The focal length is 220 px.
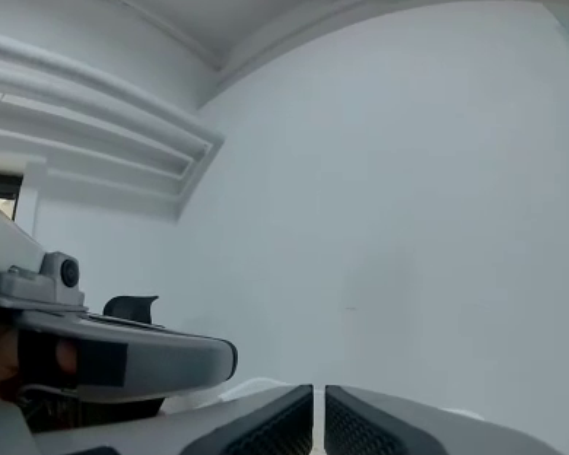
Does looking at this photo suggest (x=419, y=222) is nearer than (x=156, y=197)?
Yes

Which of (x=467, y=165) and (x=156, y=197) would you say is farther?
(x=156, y=197)

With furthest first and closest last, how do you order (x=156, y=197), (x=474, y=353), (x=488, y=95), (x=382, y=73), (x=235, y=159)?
(x=156, y=197) → (x=235, y=159) → (x=382, y=73) → (x=488, y=95) → (x=474, y=353)

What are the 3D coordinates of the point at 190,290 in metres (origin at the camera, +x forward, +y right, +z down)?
(1.348, -0.612, 0.385)

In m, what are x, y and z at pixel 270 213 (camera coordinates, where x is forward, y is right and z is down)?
(1.062, -0.066, -0.066)

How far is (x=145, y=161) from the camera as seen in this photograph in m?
1.50

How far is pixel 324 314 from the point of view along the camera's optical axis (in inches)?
31.67

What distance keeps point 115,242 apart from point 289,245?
1.14 m

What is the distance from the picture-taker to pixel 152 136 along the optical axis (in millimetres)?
1306

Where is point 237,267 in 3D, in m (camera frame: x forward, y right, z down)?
(1.128, -0.247, 0.201)

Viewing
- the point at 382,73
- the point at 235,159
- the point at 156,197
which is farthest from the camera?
the point at 156,197

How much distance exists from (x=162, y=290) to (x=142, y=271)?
19.0 cm

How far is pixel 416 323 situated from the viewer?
23.77 inches

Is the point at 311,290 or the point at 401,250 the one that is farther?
the point at 311,290

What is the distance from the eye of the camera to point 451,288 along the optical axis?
0.57m

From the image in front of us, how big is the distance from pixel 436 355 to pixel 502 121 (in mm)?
871

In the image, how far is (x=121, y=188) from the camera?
1363 millimetres

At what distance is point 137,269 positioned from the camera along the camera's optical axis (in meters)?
1.34

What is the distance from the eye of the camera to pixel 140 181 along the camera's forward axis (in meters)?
1.47

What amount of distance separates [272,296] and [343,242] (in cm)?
40.8

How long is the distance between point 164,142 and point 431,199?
152.0cm

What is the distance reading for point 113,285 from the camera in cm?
120.8

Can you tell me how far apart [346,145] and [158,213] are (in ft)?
4.33
